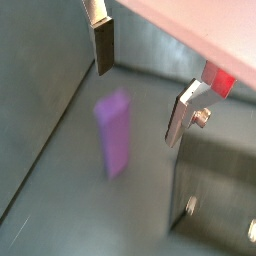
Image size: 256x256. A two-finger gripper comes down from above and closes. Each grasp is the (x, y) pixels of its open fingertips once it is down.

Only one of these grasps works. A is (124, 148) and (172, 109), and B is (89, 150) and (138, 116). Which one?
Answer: B

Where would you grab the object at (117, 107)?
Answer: [[89, 114], [142, 145]]

